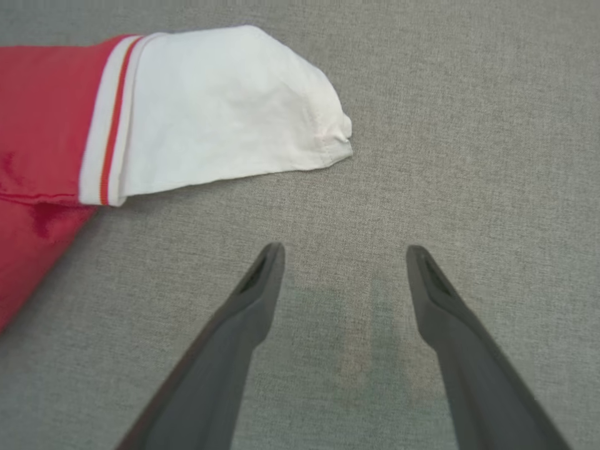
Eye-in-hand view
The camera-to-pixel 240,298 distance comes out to 83 millimeters.
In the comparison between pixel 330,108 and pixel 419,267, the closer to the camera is pixel 419,267.
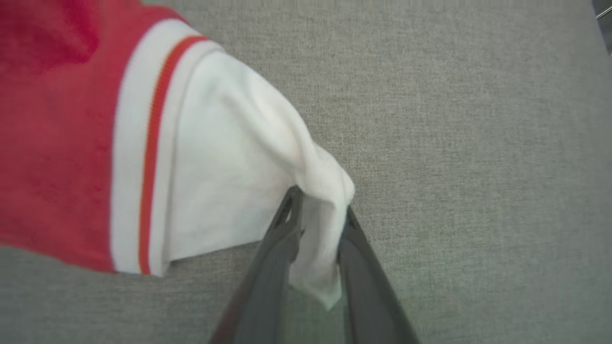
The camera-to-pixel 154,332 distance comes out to 91 millimeters.
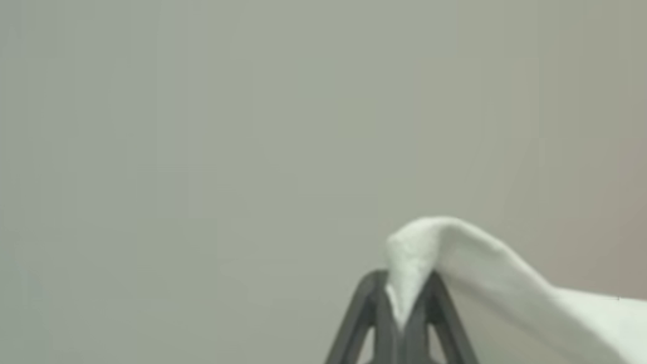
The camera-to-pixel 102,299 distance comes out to 308 millimeters.
